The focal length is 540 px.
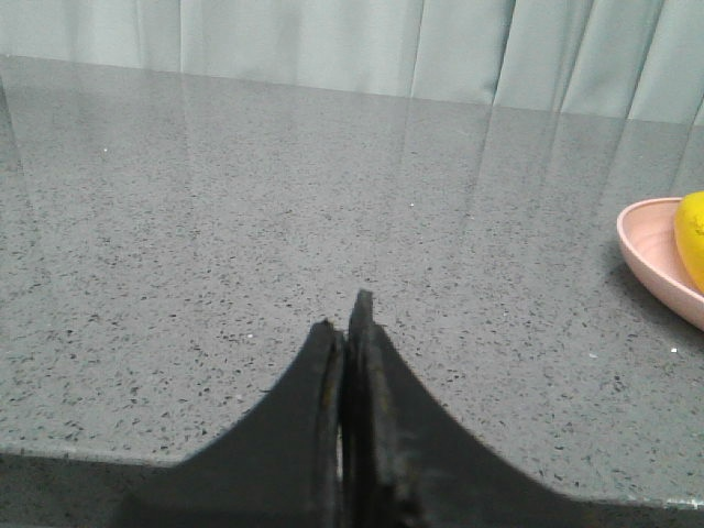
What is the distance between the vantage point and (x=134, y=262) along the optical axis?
0.290 meters

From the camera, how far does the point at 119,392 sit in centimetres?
20.5

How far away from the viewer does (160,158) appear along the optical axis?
44.0cm

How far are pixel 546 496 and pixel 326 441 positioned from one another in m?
0.030

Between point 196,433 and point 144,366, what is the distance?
0.143 feet

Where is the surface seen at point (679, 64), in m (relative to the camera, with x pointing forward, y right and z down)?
(0.734, 0.441, -0.237)

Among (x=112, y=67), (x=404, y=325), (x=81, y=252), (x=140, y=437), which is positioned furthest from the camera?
(x=112, y=67)

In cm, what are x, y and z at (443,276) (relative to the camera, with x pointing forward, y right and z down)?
(30.7, 5.2, 2.1)

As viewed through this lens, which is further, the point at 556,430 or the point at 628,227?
the point at 628,227

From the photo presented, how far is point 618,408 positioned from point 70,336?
231 mm

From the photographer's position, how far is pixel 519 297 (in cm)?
29.4

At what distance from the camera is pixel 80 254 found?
11.56 inches

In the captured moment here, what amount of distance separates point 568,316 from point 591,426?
0.079m

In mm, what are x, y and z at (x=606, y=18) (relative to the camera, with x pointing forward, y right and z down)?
(711, 331, -289)

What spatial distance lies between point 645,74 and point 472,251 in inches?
22.36

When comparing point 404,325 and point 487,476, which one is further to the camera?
point 404,325

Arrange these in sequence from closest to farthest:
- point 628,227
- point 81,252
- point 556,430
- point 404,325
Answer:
point 556,430 → point 404,325 → point 81,252 → point 628,227

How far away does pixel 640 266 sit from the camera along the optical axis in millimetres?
290

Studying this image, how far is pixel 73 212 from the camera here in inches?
13.29

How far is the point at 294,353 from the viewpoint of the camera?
23.4 centimetres

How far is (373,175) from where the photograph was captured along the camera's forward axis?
452 millimetres

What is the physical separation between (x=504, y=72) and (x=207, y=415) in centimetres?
66.7
